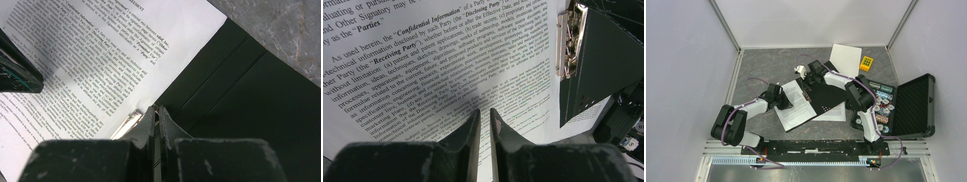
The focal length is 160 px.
Of the surface at 157,46 and the surface at 44,122, the shallower in depth is the surface at 157,46.
From the viewpoint of this photo, the surface at 317,103 is 14 centimetres away.
Relative to the camera, the surface at 298,74 sits at a depth of 14 centimetres.
The distance from the camera to the surface at 186,47 comes out to 15 centimetres.
Along the camera's viewing axis, the surface at 298,145 is 14 centimetres out.
